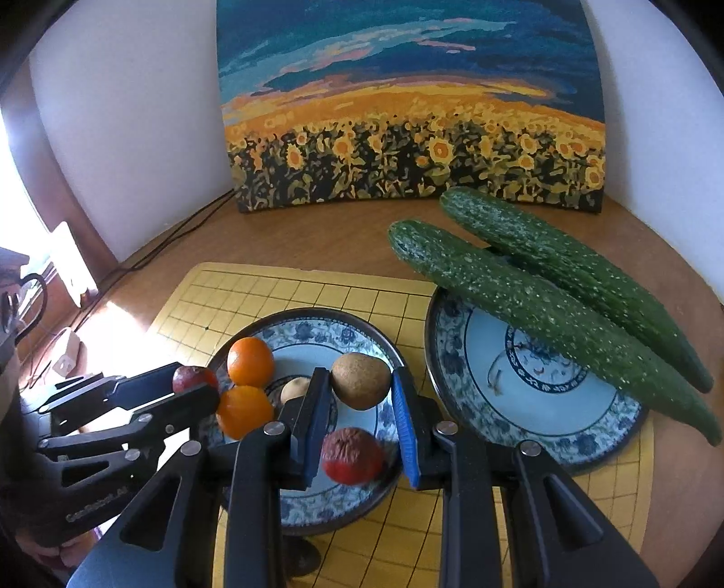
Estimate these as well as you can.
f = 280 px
### How far away from the viewer does the brown kiwi located at <361, 381> sit? Measure in millimetres. Roughly is fine. Answer in JSON.
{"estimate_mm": 110}

### Tell me the distance between the camera and the apple located at <192, 378>. Measure in millimetres. Roughly is fine. Answer in JSON.
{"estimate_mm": 132}

### How far does the camera sit from the point at <212, 203>? Measure in millimetres. Roughly is fine. Answer in JSON.
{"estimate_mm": 386}

### Depth reading at the point at <492, 476>? Measure in millimetres. Roughly is fine. Answer in JSON.
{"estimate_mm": 62}

### Taking depth into account, what's the distance between the point at <324, 286> and the brown kiwi located at <361, 381>? Measure in millimetres. Roughly is fine. Answer in JSON.
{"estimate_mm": 131}

